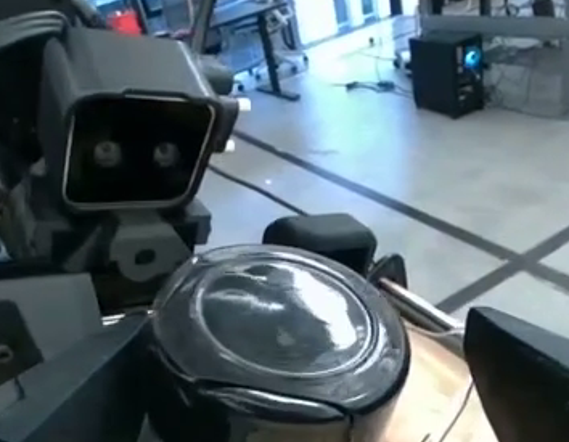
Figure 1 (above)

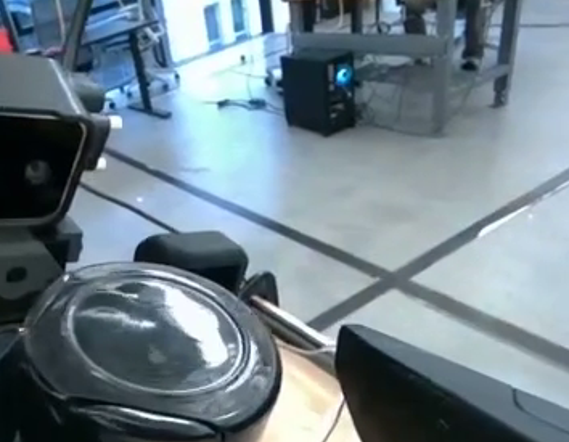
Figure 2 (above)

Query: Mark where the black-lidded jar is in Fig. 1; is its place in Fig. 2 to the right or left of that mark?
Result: Left.
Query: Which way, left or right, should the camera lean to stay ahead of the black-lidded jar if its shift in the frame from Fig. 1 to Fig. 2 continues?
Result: Left.
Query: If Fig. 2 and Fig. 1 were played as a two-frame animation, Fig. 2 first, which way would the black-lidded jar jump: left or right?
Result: Right.
